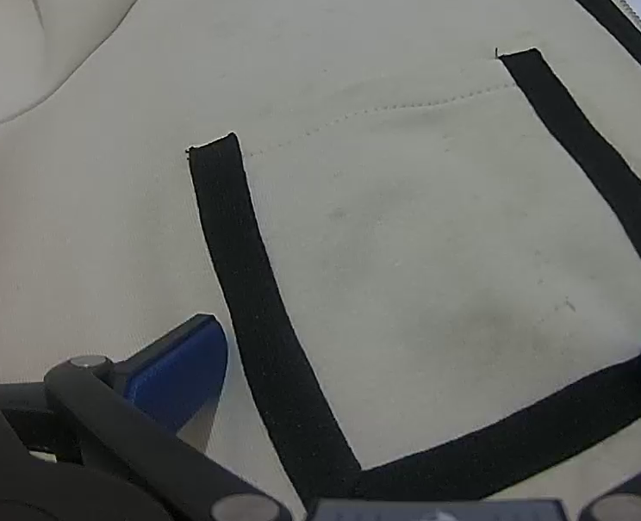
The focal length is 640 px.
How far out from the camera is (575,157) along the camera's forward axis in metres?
0.170

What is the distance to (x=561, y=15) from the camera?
0.700 ft

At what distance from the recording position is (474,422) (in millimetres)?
131

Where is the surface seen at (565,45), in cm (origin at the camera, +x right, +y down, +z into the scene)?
(8.4, -7.4, 20.3)

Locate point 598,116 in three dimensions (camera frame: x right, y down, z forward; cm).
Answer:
(8.4, -4.3, 18.0)

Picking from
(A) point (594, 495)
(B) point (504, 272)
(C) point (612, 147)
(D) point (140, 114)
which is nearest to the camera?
(A) point (594, 495)

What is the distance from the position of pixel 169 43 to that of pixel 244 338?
12.4 centimetres

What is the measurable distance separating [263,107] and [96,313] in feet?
0.266

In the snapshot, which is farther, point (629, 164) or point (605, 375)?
point (629, 164)

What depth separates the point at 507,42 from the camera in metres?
0.205

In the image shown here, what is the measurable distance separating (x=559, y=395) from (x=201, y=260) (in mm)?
91

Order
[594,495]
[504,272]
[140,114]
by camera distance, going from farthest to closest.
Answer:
[140,114]
[504,272]
[594,495]

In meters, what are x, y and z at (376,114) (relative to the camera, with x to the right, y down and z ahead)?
(0.016, -0.043, 0.186)

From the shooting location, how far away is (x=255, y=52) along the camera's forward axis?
21.2 centimetres

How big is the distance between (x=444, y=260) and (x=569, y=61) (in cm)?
9.4

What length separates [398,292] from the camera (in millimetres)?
150

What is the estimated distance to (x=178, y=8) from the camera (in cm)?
23.5

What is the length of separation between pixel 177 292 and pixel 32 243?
0.046 metres

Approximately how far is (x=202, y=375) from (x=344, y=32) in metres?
0.135

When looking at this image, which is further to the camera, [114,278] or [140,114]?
[140,114]

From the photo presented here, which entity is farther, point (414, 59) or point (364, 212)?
point (414, 59)

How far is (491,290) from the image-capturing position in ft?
0.483

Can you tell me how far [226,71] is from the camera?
0.674 ft
